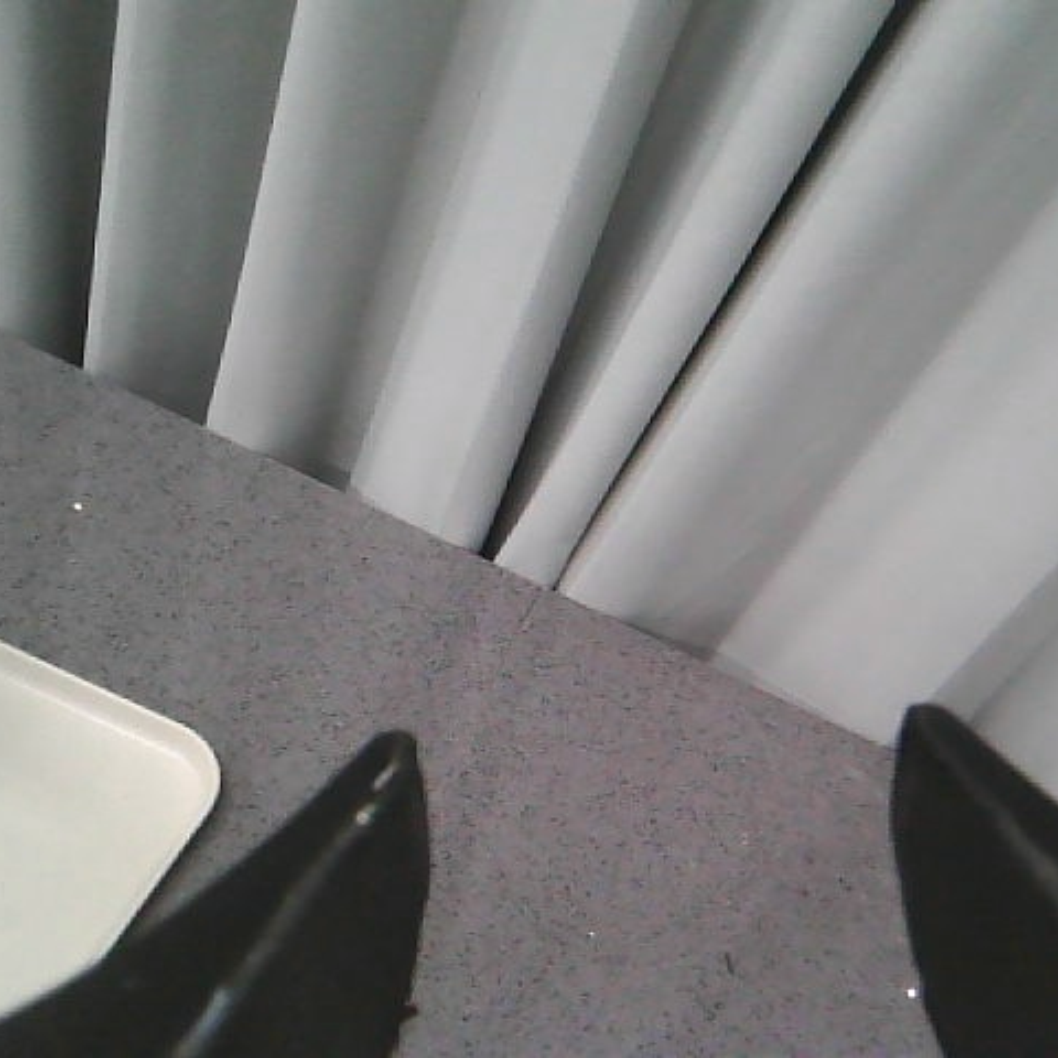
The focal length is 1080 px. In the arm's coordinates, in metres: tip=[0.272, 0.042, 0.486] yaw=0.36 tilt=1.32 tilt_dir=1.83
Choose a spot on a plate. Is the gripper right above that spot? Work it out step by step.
Plate: at (65, 814)
Spot straight below the gripper: below the picture
Error right in the picture ≈ -0.139 m
Error up in the picture ≈ 0.221 m
Picture right, in the arm's axes = (cos(yaw), sin(yaw)) = (cos(0.36), sin(0.36)) = (0.936, 0.352)
Picture up, in the arm's axes = (-sin(yaw), cos(yaw)) = (-0.352, 0.936)
Move = error right × picture right + error up × picture up = -0.139 × (0.936, 0.352) + 0.221 × (-0.352, 0.936) = (-0.208, 0.158) m
New position = tip + move = (0.272, 0.042) + (-0.208, 0.158) = (0.064, 0.200) m
Length of the move = √((-0.208)² + 0.158²) = 0.261 m
Lined up (within 0.02 m)? 0.261 ≥ 0.02, so no
